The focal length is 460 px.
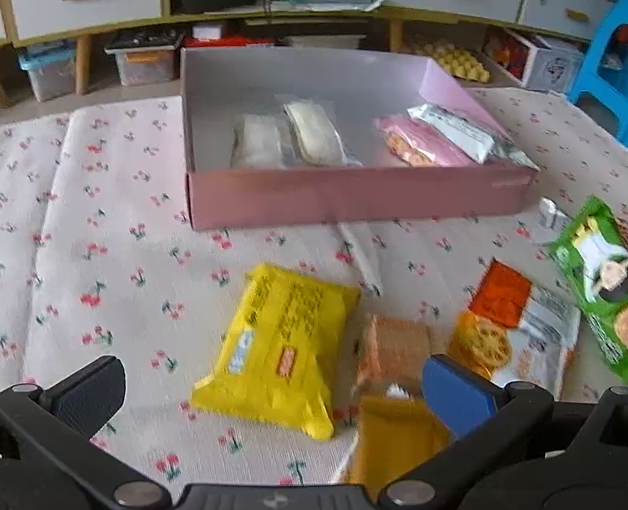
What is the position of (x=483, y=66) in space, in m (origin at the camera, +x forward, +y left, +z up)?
(1.416, -0.589, 0.638)

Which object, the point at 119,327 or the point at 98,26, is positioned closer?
the point at 119,327

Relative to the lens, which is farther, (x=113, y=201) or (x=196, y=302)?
(x=113, y=201)

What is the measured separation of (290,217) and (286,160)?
0.127ft

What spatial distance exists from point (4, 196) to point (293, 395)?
0.868ft

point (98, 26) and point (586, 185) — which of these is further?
point (98, 26)

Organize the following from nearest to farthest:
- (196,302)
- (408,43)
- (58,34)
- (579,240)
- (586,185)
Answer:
(196,302)
(579,240)
(586,185)
(58,34)
(408,43)

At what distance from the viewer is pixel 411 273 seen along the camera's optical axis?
0.936 feet

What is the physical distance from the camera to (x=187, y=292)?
0.828ft

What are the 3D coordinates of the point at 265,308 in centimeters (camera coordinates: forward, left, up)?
(22.7, 2.4, -2.6)

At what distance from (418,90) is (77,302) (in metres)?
0.388

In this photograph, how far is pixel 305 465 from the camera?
192mm

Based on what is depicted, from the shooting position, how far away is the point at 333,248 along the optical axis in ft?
0.936

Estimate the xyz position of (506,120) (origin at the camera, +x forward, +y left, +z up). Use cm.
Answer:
(46.1, -21.2, 14.5)

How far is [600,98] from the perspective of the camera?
1181 millimetres

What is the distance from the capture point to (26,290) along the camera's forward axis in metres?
0.237

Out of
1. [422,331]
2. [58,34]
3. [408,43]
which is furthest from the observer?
[408,43]

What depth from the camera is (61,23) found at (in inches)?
33.92

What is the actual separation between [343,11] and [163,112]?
821 mm

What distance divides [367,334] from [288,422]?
57 millimetres

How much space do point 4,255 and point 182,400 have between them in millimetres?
161

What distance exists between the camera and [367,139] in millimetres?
382

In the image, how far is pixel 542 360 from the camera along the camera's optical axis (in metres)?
0.232
